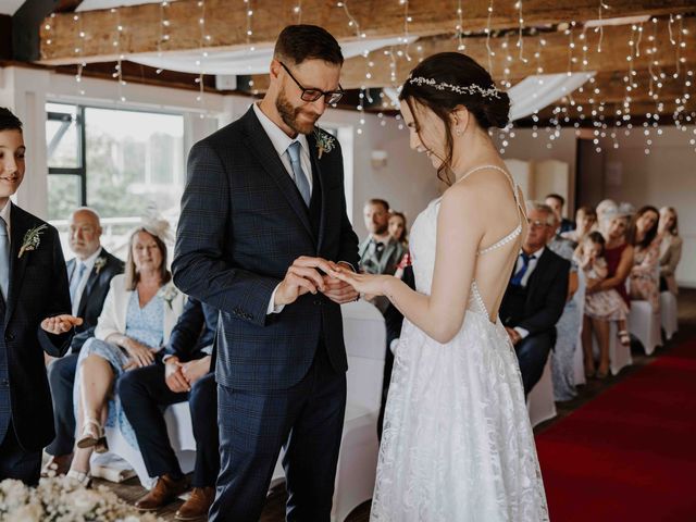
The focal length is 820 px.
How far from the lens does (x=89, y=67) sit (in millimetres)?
7074

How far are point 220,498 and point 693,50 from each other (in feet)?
17.7

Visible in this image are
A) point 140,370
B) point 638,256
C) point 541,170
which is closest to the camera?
point 140,370

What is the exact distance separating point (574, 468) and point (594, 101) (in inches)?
260

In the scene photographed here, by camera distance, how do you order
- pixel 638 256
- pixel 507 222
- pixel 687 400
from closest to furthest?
pixel 507 222, pixel 687 400, pixel 638 256

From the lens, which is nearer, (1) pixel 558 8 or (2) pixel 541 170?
(1) pixel 558 8

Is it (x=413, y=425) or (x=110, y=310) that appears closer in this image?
(x=413, y=425)

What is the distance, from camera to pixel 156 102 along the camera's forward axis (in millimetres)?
7762

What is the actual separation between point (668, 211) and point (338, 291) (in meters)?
8.28

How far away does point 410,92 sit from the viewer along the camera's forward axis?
83.8 inches

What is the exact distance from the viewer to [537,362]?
494cm

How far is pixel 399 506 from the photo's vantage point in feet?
7.38

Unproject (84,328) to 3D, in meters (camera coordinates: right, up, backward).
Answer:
(-1.58, -0.41, -4.91)

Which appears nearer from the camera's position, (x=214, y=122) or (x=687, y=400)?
(x=687, y=400)

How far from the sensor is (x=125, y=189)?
824cm

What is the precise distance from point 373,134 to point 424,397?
912cm

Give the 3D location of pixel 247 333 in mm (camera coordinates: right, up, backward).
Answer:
(-282, -202, -2295)

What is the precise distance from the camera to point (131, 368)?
4.27m

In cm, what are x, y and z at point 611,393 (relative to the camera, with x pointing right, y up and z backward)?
(208, -104, -648)

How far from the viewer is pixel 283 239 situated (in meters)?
2.28

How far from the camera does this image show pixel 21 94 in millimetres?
6379

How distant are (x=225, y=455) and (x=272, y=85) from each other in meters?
1.06

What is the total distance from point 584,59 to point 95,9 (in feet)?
13.3
